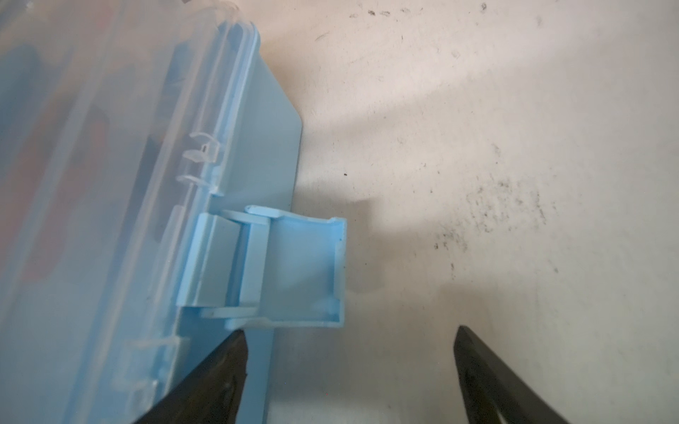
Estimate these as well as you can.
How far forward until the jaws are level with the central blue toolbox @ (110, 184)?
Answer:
0.9cm.
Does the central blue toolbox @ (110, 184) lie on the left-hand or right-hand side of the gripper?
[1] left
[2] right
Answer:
[1] left
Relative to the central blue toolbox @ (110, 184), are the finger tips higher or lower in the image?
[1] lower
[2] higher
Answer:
[1] lower
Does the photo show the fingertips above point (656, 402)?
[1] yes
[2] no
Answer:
[1] yes
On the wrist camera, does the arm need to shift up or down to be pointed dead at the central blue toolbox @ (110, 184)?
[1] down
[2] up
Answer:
[2] up
